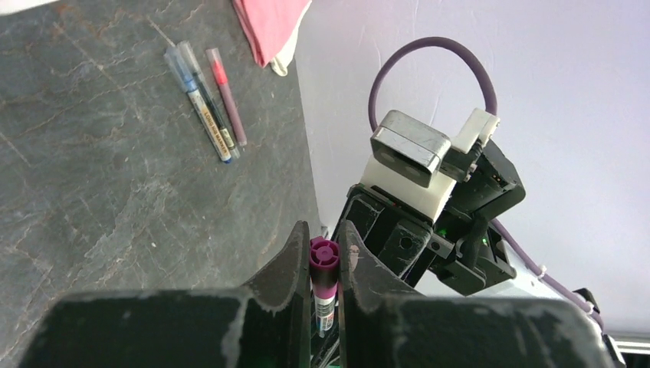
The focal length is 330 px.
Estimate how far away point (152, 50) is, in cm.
28.8
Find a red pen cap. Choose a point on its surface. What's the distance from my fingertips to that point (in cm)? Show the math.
Where the fingertips would meet: at (325, 226), depth ≈ 14.9 cm
Red pen cap: at (213, 51), depth ≈ 36.5 cm
Ahead = object depth - fingertip depth = 36.5 - 14.9 = 21.6 cm
Right of the fingertips ≈ -12.7 cm
Down from the fingertips ≈ -16.6 cm
Straight-line distance = sqrt(ahead^2 + right^2 + down^2) = sqrt(21.6^2 + (-12.7)^2 + (-16.6)^2) = 30.1 cm
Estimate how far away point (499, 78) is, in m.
0.633
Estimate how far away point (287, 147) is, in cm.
59.4
